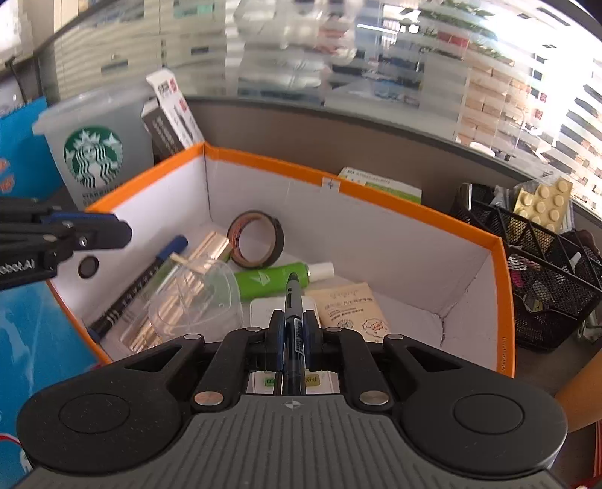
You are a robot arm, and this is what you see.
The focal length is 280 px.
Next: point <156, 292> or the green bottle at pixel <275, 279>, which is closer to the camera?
point <156, 292>
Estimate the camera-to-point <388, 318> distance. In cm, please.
24.0 cm
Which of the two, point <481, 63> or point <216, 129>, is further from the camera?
point <216, 129>
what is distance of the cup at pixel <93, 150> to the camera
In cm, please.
22.7 cm
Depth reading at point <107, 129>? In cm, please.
22.4 cm
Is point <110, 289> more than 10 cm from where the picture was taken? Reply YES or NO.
YES
